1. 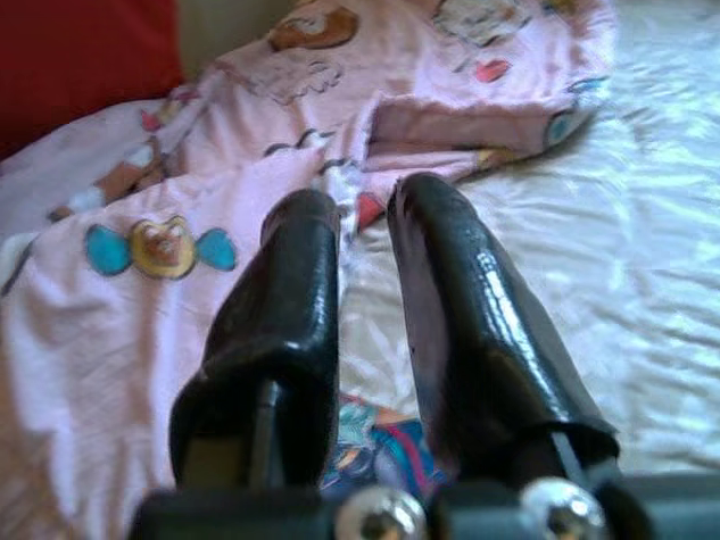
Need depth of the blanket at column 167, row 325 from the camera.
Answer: about 40.7 cm
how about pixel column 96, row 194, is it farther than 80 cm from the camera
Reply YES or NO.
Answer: NO
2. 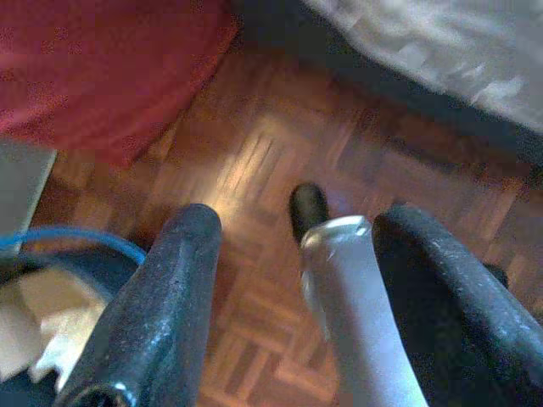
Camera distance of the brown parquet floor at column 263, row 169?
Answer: about 65.3 cm
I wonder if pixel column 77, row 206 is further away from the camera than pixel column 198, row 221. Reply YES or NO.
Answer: YES
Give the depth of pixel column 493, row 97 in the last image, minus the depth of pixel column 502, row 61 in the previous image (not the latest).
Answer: -34.6 cm
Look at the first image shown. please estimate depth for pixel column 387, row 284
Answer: about 48.9 cm
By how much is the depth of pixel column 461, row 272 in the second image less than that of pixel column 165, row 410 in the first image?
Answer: 30.4 cm
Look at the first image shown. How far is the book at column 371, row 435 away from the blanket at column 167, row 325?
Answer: about 20.5 cm
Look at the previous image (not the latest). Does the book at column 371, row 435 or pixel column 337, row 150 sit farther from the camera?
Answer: pixel column 337, row 150
